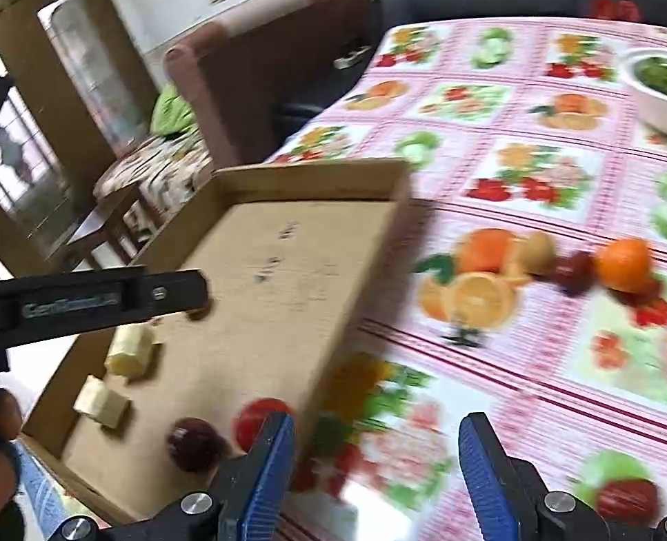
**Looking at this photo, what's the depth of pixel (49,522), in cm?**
Looks like 21.4 centimeters.

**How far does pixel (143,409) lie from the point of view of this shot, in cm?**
I'd say 25.3 centimeters.

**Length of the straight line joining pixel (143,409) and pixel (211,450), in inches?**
Close to 3.1 inches.

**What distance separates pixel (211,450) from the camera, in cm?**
It's roughly 20.4 centimeters from the lens.

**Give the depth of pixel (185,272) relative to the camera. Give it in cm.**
I'd say 18.0 centimeters.

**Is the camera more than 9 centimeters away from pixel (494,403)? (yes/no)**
yes

